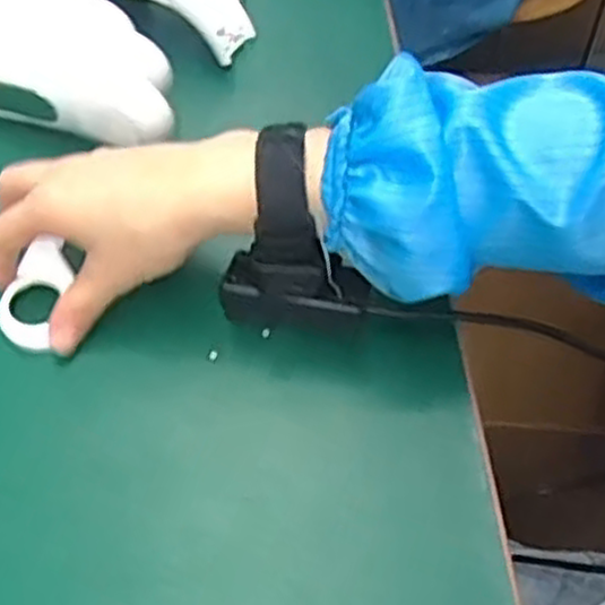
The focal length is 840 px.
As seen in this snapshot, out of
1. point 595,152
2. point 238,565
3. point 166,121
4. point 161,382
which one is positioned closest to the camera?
point 595,152

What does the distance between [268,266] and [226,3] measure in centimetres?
24.4

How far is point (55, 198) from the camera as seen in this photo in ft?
1.295

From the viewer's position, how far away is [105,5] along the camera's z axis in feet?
1.691

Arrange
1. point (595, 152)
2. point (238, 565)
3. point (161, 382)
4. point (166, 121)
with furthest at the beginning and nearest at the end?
point (166, 121) → point (161, 382) → point (238, 565) → point (595, 152)

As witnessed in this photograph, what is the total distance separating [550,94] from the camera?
35.8cm

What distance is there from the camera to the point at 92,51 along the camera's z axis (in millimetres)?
495

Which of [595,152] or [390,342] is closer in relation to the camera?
[595,152]

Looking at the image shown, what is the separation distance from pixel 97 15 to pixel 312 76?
14.5 cm

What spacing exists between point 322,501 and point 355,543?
0.082ft

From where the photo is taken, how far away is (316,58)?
0.581 m

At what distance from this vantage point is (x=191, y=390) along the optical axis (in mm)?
422

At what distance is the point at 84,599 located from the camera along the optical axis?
0.370 metres

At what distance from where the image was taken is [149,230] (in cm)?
38.5

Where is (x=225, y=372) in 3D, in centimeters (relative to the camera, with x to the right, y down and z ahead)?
(-3.9, 3.6, 42.7)

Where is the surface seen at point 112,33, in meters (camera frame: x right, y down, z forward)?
(-0.113, -0.160, 0.503)

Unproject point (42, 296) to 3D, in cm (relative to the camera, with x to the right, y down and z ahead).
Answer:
(-13.8, -0.3, 44.4)

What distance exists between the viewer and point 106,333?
0.439m

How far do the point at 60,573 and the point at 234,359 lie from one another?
0.431 feet

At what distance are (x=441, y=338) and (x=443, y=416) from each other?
44mm

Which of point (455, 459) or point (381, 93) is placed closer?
point (381, 93)

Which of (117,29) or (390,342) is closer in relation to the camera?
(390,342)

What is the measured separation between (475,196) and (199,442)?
174 millimetres
